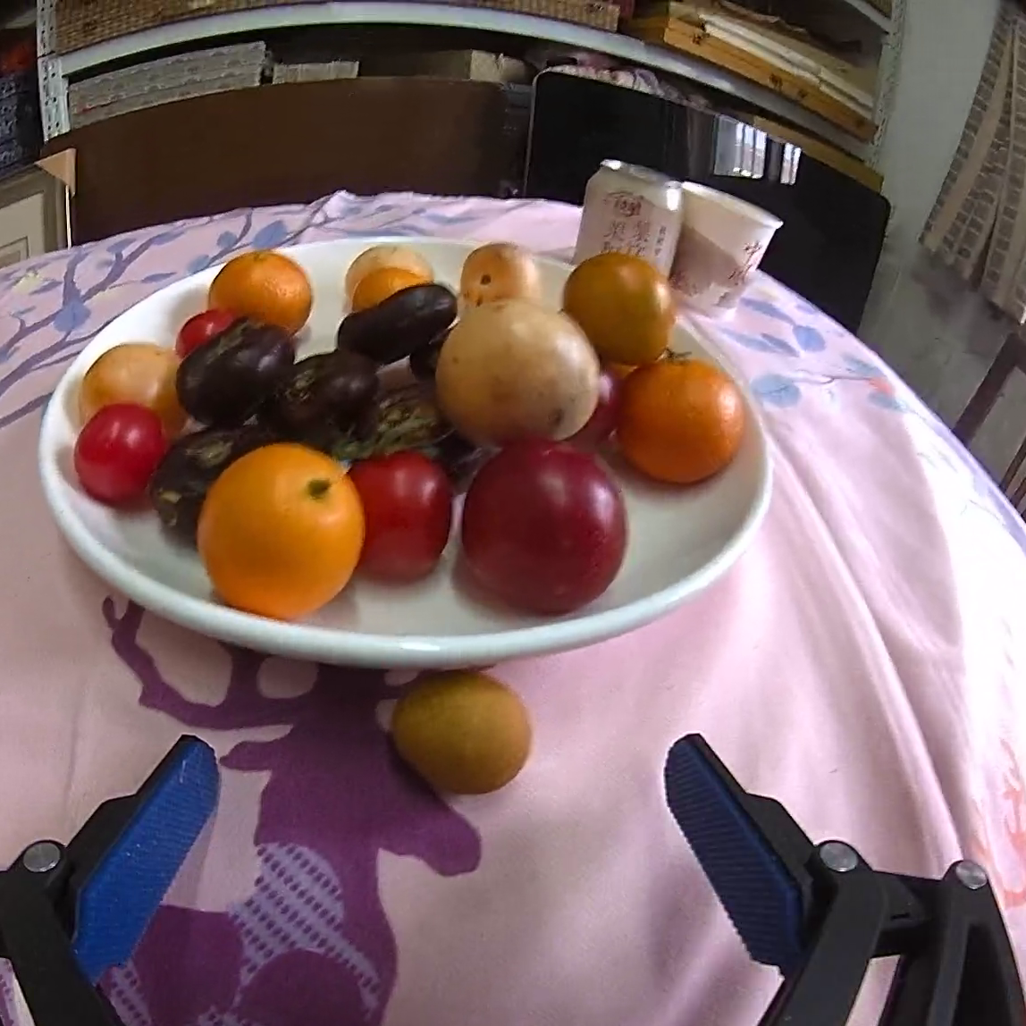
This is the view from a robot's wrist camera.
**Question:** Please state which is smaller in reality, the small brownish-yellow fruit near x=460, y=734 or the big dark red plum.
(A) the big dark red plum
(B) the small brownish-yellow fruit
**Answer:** B

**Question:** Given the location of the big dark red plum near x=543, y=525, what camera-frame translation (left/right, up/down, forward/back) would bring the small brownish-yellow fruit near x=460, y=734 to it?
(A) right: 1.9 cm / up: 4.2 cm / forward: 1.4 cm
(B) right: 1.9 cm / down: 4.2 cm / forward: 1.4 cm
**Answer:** A

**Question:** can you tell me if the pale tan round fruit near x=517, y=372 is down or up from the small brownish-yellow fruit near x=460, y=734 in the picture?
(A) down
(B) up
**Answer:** B

